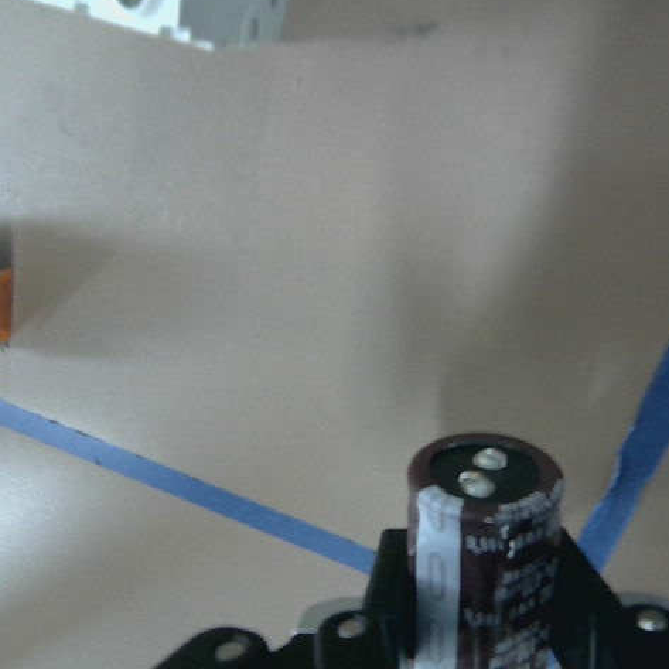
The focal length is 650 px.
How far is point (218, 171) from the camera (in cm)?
16.5
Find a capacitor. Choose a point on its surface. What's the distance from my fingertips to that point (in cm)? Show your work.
Where the fingertips would meet: at (473, 566), depth ~ 16.0 cm
Capacitor: at (485, 491), depth ~ 11.9 cm
Forward = object depth - fingertip depth = 11.9 - 16.0 = -4.1 cm
Right of the fingertips ~ -0.1 cm
Down from the fingertips ~ -2.9 cm
Total distance = sqrt(forward**2 + right**2 + down**2) = sqrt((-4.1)**2 + (-0.1)**2 + (-2.9)**2) = 5.0 cm
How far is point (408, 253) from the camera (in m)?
0.16
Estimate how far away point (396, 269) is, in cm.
16.4
